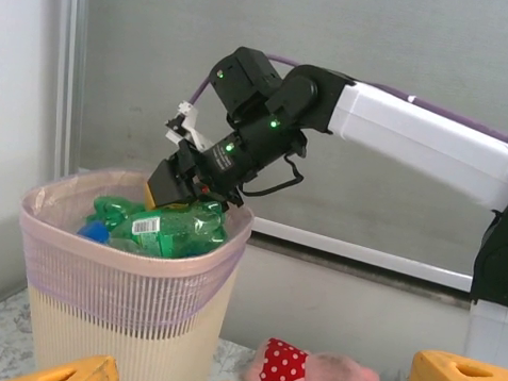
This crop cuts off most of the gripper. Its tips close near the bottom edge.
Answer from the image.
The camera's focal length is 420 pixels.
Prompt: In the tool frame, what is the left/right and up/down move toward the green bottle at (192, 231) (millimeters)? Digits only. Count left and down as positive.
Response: (+77, +144)

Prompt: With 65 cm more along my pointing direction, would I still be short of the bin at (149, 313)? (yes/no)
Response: No

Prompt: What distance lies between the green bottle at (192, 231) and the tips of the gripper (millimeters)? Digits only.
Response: 386

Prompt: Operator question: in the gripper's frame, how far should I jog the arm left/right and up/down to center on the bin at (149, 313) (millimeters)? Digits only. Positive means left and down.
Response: (+118, +212)

